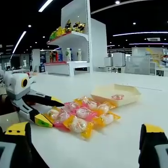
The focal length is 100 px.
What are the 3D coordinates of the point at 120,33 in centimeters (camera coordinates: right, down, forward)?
(204.0, -274.3, 451.2)

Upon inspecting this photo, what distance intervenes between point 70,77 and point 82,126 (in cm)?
79.2

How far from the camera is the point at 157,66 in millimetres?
1938

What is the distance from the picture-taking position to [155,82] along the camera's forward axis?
0.590m

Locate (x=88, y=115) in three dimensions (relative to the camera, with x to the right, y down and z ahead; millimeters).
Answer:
(12, 81, 244)

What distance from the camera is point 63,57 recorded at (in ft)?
4.275

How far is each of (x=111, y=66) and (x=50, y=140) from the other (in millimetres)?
2739

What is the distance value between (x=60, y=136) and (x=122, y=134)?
0.135 m

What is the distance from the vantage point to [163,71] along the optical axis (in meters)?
1.733

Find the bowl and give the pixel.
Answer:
(115, 94)

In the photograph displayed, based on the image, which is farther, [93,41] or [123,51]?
[123,51]

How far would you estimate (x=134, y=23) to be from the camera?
3117 mm

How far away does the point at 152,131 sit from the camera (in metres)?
0.070

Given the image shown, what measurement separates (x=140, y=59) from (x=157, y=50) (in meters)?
5.743

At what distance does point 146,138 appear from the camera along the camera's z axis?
2.63 inches

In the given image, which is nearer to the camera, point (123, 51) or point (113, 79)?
point (113, 79)

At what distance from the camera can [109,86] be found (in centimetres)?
48.1

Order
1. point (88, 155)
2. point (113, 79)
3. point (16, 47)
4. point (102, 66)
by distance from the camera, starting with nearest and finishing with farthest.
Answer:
point (88, 155) → point (113, 79) → point (102, 66) → point (16, 47)
